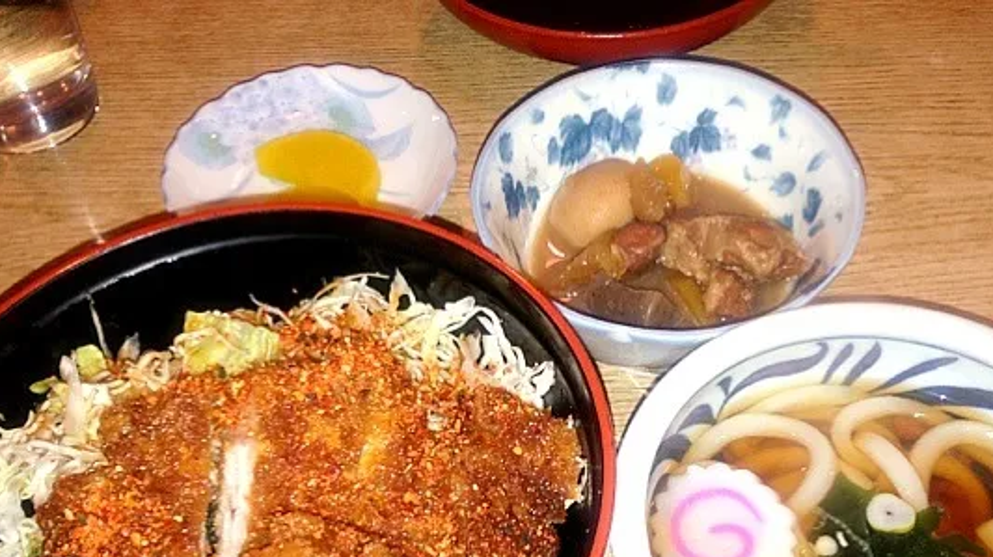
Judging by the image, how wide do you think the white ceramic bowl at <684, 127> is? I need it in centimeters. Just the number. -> 13.4
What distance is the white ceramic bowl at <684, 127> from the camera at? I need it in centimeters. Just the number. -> 58.1
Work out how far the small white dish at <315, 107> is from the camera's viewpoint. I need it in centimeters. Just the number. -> 62.6
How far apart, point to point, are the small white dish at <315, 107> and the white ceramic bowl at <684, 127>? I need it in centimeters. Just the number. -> 14.6
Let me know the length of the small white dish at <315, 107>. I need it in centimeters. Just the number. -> 10.6
